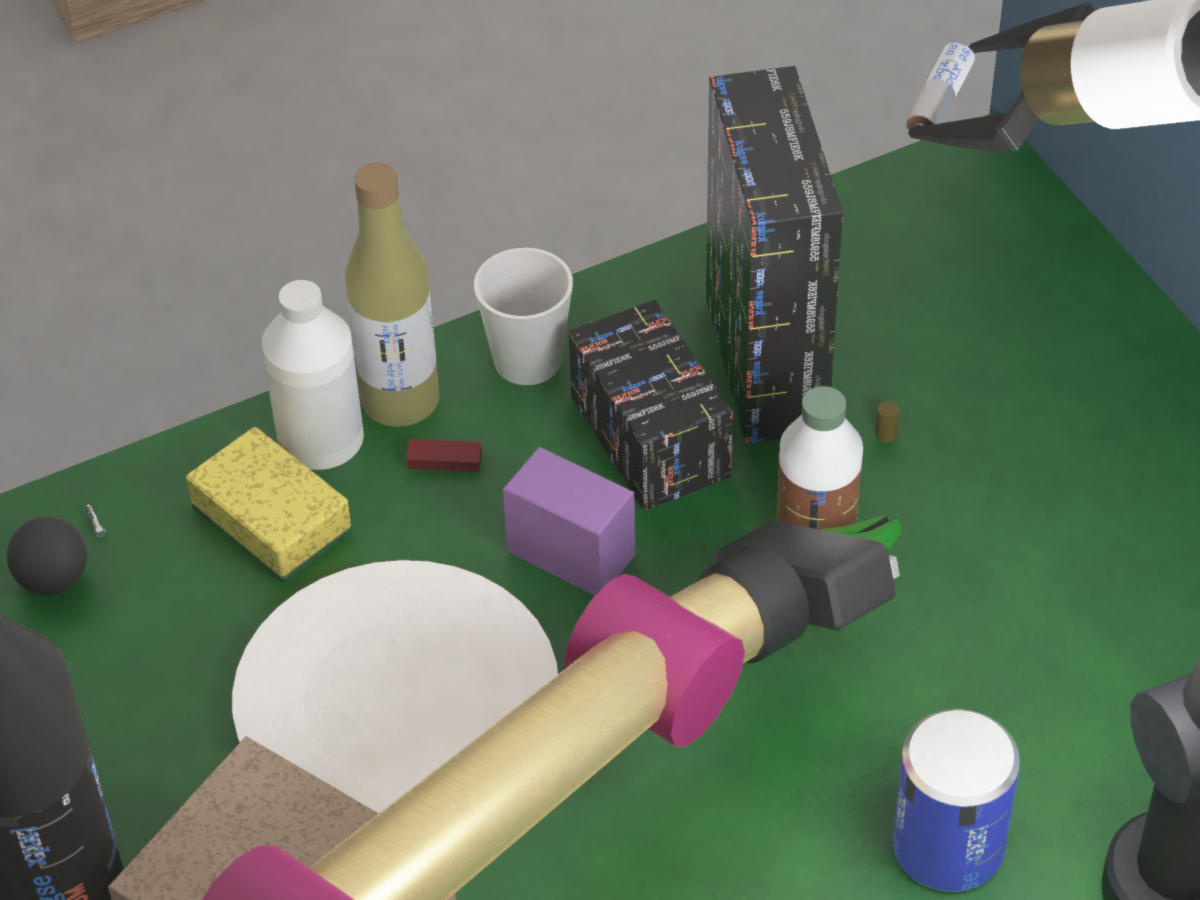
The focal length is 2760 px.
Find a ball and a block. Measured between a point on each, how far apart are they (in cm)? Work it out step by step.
Ball: pixel (47, 555), depth ≈ 194.4 cm
Block: pixel (444, 455), depth ≈ 204.9 cm
Difference in the image plane ≈ 28.3 cm
Depth difference = 204.9 − 194.4 = 10.5 cm
Total distance = √(difference in the image plane² + depth difference²) = √(28.3² + 10.5²) = 30.2 cm
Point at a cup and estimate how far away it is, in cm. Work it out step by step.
Pixel: (525, 312)
Opposite edges: (523, 248), (523, 384)
Size in pixels = 384 − 248 = 136 px
Actual size ≈ 10.3 cm
Depth = focal length × actual size / size in pixels = 2760 × 10.3 / 136 = 209.0 cm
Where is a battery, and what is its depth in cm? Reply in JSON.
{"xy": [941, 86], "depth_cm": 174.6}
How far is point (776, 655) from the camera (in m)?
1.94
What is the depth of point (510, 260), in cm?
208.6
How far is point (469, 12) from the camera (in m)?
3.37
